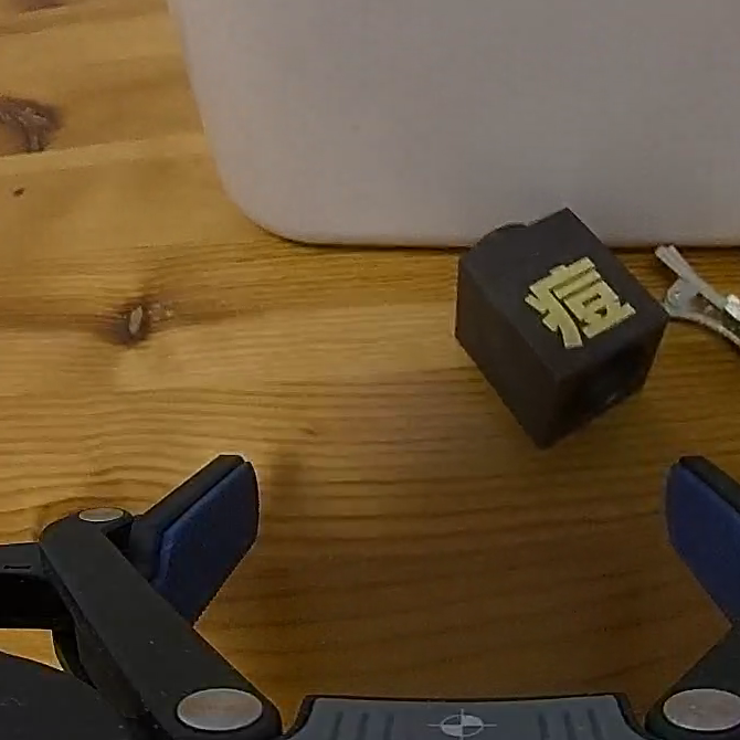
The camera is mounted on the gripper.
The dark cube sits 17.6 centimetres from the camera.
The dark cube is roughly 4.1 centimetres across.
